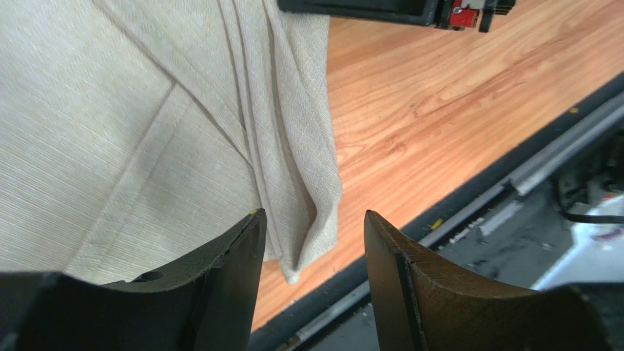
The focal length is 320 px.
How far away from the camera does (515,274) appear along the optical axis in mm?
308

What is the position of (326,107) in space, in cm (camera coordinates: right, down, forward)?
(0.6, -4.2, 19.0)

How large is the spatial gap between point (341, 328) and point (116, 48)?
8.63 inches

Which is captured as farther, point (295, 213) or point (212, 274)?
point (295, 213)

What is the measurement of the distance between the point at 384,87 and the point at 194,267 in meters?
0.170

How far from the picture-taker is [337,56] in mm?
190

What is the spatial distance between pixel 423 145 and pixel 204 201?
0.513ft

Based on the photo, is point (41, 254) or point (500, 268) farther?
point (500, 268)

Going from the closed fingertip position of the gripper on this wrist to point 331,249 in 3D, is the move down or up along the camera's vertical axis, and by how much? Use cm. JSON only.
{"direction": "down", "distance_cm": 2.9}

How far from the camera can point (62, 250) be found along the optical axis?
147 mm

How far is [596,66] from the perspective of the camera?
0.313 meters

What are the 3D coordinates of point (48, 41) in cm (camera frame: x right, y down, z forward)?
(-11.1, -5.7, 13.0)

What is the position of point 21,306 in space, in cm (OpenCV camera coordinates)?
(-3.0, 1.3, 3.2)

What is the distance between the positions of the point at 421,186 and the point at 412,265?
166 millimetres

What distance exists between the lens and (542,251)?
322 millimetres

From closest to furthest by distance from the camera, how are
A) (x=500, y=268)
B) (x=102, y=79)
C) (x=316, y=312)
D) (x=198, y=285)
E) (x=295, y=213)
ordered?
(x=198, y=285)
(x=102, y=79)
(x=295, y=213)
(x=316, y=312)
(x=500, y=268)

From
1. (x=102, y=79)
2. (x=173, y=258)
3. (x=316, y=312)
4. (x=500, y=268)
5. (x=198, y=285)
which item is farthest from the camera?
(x=500, y=268)

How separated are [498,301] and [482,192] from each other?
10.90 inches

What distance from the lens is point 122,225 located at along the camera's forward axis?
15.6cm

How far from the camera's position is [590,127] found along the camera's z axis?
1.077ft

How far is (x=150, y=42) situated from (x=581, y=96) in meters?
0.380

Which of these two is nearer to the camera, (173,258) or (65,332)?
(65,332)

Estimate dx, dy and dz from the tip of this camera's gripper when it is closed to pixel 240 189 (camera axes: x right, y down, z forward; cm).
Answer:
(-4.2, -1.3, 3.0)

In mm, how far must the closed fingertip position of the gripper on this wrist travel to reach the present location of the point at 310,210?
52

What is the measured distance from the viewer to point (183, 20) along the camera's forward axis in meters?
0.151

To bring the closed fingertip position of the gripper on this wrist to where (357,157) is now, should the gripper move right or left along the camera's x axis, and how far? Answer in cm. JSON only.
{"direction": "right", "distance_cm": 2.8}

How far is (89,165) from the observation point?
0.145 metres
